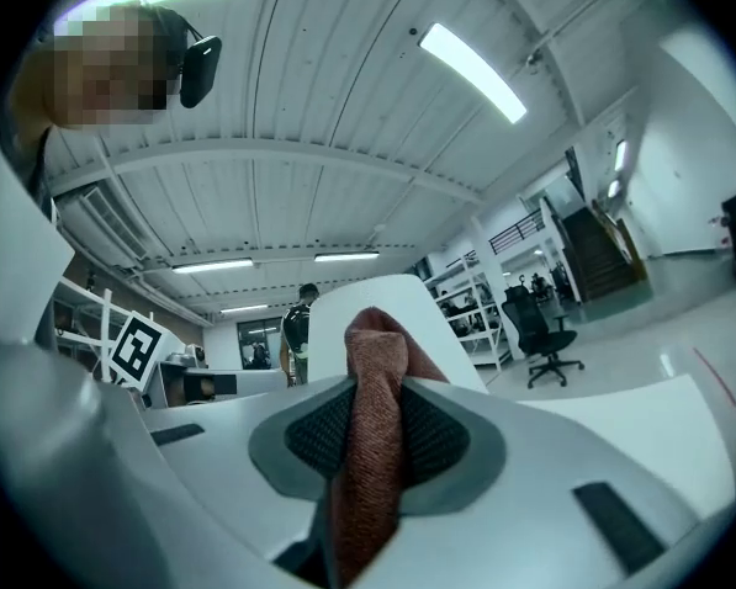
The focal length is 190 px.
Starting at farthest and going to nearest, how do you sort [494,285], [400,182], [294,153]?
[494,285], [400,182], [294,153]

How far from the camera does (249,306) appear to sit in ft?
14.61

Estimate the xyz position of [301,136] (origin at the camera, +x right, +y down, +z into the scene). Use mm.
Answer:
(-638, -1454, 1354)

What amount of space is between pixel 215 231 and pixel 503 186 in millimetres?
4413

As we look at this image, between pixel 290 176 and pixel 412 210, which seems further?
pixel 412 210

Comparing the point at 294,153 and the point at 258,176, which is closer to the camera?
the point at 294,153

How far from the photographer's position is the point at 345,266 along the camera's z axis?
4437 millimetres

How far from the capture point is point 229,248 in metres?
2.65

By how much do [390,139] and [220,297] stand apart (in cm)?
492.2

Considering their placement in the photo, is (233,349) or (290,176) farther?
(233,349)

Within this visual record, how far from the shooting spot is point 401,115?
4.301ft

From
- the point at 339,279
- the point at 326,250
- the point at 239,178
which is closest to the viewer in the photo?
the point at 239,178

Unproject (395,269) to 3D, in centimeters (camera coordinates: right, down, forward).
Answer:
(73.6, -68.8, 497.8)

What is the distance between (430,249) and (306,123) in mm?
3363

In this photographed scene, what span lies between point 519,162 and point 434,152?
60.07 inches

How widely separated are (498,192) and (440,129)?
5.228 ft

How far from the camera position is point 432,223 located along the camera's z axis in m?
3.42

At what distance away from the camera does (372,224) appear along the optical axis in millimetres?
3089

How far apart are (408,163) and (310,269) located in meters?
3.02

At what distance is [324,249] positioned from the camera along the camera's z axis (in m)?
3.42

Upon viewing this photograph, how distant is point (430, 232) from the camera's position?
12.288ft

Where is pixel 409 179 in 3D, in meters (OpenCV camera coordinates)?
(0.488, -1.375, 1.957)

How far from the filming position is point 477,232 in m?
2.81
